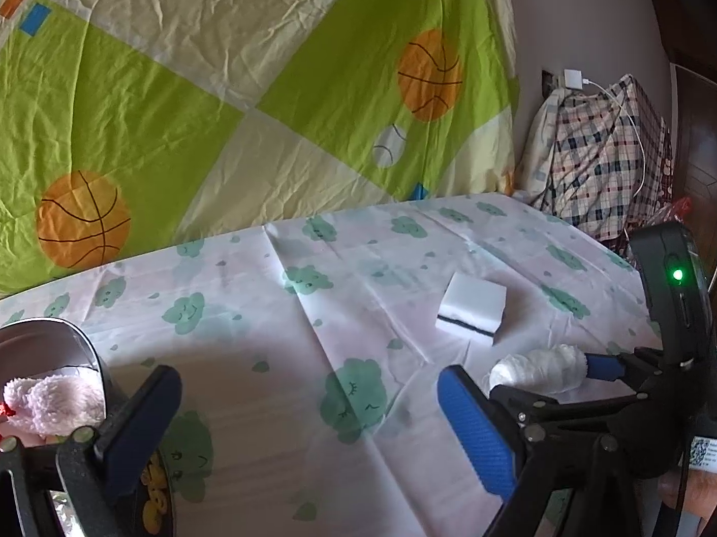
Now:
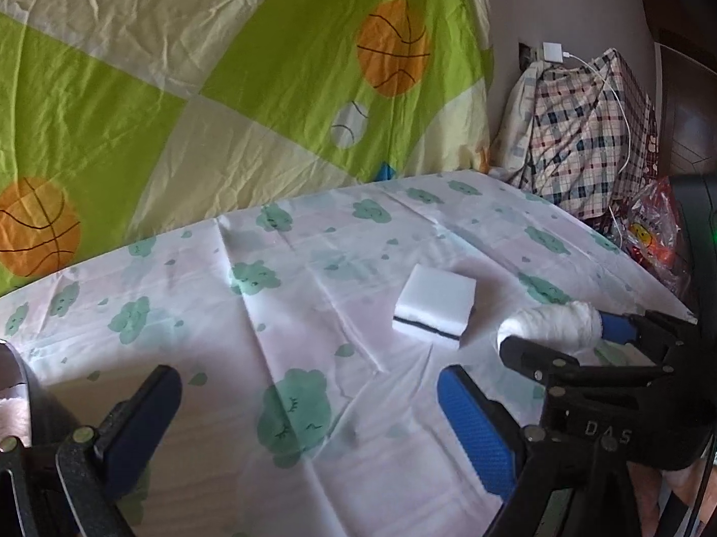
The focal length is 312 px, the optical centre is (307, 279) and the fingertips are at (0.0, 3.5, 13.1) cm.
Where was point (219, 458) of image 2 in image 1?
[286, 436]
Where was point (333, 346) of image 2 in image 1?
[385, 340]
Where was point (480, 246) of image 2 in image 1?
[507, 261]
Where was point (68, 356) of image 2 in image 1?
[119, 343]
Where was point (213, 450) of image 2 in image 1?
[280, 430]
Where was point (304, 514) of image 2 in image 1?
[367, 484]
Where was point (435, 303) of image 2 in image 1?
[473, 304]
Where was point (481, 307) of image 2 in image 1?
[510, 312]
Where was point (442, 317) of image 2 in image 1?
[479, 316]
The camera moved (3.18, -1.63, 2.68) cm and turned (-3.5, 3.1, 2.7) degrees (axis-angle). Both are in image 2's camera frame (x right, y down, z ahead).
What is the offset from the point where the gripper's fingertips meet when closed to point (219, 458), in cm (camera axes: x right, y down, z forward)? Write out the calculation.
Match in image 1: (286, 436)
Lens distortion: too large to triangulate
Depth ≈ 15.3 cm
Right of the camera ≈ -5.1 cm
Down from the camera ≈ 10.3 cm
From the fingertips = (right, down, depth) − fingertips = (-5.1, 10.3, 15.3) − (0.0, 3.5, 13.1) = (-5.1, 6.8, 2.2) cm
If I closed now, would that point be between the fingertips? no
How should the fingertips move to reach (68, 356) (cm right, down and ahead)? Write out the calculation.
Match in image 1: (119, 343)
Lens distortion: too large to triangulate
Depth ≈ 22.0 cm
Right of the camera ≈ -22.3 cm
Down from the camera ≈ 7.2 cm
From the fingertips = (right, down, depth) − fingertips = (-22.3, 7.2, 22.0) − (0.0, 3.5, 13.1) = (-22.3, 3.7, 8.9) cm
If I closed now, would that point be between the fingertips? no
